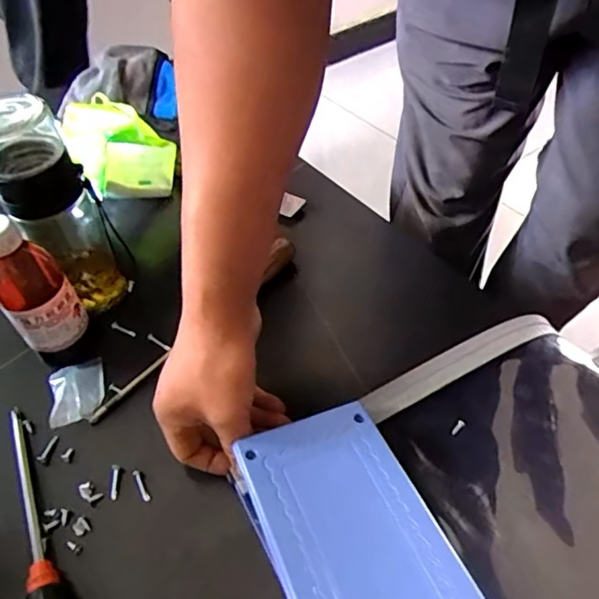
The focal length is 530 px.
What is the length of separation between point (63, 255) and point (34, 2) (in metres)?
0.445

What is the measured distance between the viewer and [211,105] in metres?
0.313

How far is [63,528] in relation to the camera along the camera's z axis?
14.92 inches

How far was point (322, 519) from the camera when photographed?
0.318m

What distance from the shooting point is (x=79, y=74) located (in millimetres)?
778

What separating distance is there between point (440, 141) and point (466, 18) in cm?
13.0

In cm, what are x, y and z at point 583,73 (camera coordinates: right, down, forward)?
(26.1, -20.7, 49.6)

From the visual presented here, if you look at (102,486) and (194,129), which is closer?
(194,129)

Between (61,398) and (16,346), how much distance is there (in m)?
0.152

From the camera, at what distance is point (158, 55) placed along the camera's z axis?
0.766 meters

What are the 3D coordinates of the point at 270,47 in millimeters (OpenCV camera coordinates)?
(-17, -146, 312)

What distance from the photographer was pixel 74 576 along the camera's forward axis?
35.9 centimetres

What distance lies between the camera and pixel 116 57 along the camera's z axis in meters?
0.756

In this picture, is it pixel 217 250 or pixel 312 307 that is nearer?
pixel 217 250

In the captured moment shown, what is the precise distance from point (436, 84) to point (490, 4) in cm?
9.4

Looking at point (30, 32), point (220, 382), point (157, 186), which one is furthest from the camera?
point (30, 32)

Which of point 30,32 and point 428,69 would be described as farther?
point 30,32

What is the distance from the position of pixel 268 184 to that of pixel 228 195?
0.028m

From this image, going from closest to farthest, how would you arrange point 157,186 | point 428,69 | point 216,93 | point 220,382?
point 216,93 < point 220,382 < point 428,69 < point 157,186

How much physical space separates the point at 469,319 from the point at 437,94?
291mm

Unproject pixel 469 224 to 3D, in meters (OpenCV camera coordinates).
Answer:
(0.215, -0.094, 0.673)

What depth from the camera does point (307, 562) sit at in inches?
11.68

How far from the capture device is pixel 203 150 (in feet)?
1.058
